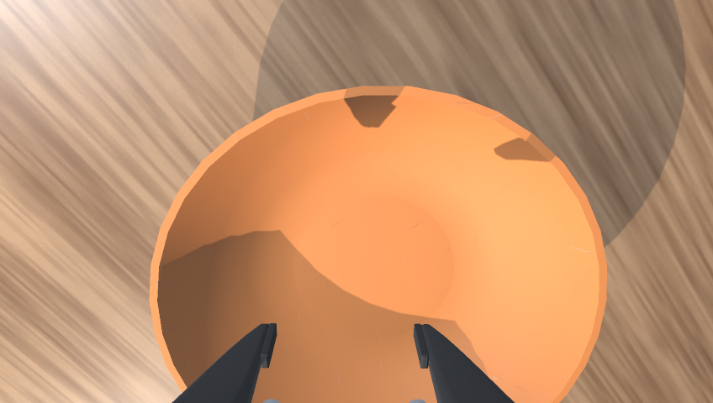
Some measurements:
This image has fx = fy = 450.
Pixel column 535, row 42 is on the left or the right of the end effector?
It's right for pixel column 535, row 42.
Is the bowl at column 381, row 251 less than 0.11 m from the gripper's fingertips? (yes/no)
yes
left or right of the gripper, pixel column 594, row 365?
From what I can see, right.
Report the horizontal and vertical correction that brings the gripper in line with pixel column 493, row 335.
Move 0.069 m right and 0.037 m down.
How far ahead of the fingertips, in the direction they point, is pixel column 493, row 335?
0.046 m or so.
